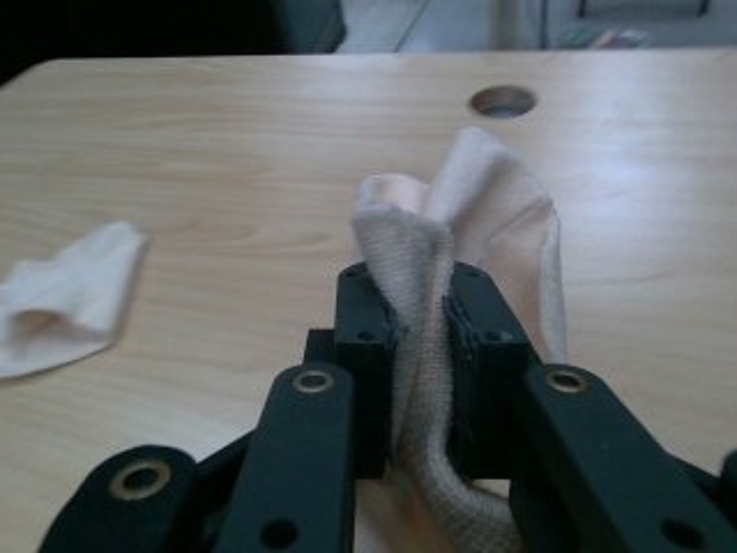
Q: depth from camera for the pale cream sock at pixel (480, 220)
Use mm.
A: Roughly 143 mm.
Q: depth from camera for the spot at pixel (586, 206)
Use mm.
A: Roughly 285 mm.
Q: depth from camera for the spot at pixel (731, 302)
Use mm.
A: Roughly 228 mm.
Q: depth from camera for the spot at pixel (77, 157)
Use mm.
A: Roughly 419 mm.
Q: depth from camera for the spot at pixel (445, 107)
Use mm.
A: Roughly 385 mm.
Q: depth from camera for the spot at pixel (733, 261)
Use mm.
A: Roughly 243 mm.
